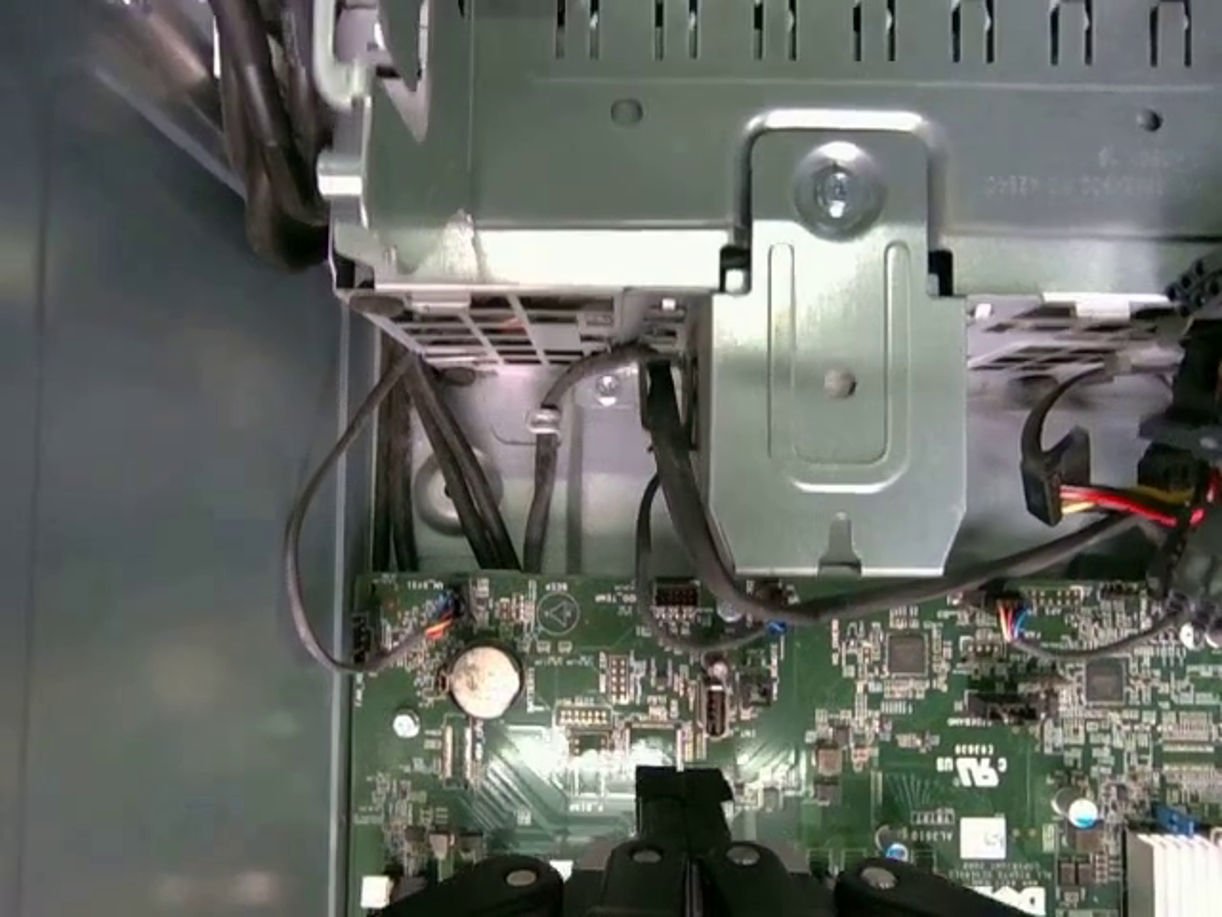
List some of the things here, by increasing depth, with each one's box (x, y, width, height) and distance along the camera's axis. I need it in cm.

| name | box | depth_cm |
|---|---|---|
| silver screw | [861, 865, 36, 25] | 9.8 |
| silver screw | [727, 844, 33, 23] | 11.0 |
| black cable | [210, 0, 117, 225] | 11.4 |
| silver metal bracket | [701, 109, 265, 466] | 14.1 |
| silver screw | [823, 369, 34, 30] | 14.1 |
| metal computer drive cage | [315, 0, 907, 575] | 14.2 |
| black cable | [645, 365, 493, 260] | 14.8 |
| black cable | [523, 342, 134, 231] | 19.5 |
| black cable | [1008, 613, 176, 50] | 21.5 |
| silver screw | [391, 711, 31, 28] | 21.8 |
| green circuit board | [349, 573, 873, 344] | 21.9 |
| black cable | [634, 476, 134, 177] | 21.9 |
| silver screw | [1178, 623, 25, 27] | 21.9 |
| black cable | [405, 353, 116, 218] | 23.2 |
| silver screw | [596, 374, 25, 33] | 23.3 |

